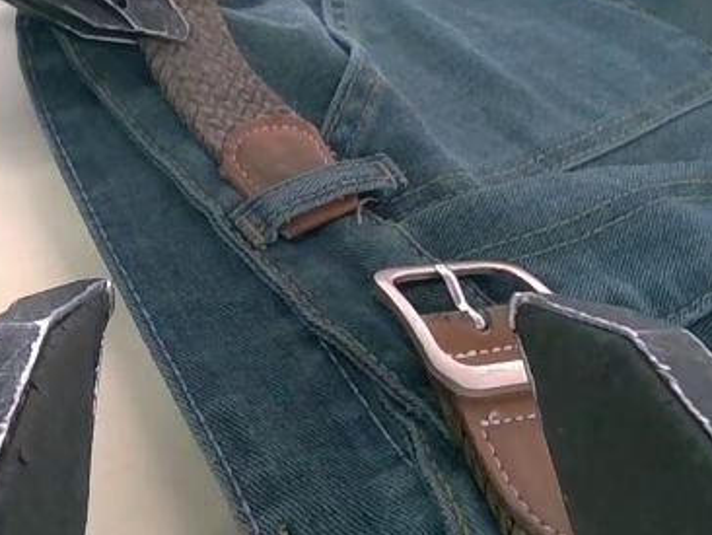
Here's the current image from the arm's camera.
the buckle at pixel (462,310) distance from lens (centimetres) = 18.7
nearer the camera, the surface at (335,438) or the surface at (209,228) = surface at (335,438)
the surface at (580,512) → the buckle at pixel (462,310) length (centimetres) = 9.7
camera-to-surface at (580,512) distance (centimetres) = 9.1
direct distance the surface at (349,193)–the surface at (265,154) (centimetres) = 2.6
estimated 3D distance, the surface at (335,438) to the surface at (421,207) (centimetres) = 8.3
